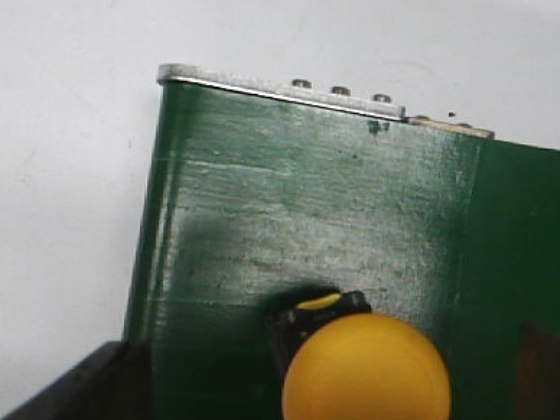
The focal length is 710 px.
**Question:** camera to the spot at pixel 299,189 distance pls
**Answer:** 23.1 cm

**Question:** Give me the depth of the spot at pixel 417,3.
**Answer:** 30.7 cm

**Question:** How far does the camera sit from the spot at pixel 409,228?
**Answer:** 23.4 cm

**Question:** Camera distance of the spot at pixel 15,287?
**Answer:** 28.8 cm

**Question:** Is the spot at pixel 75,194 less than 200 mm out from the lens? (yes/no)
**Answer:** no

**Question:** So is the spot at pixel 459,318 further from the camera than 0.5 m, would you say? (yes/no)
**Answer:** no

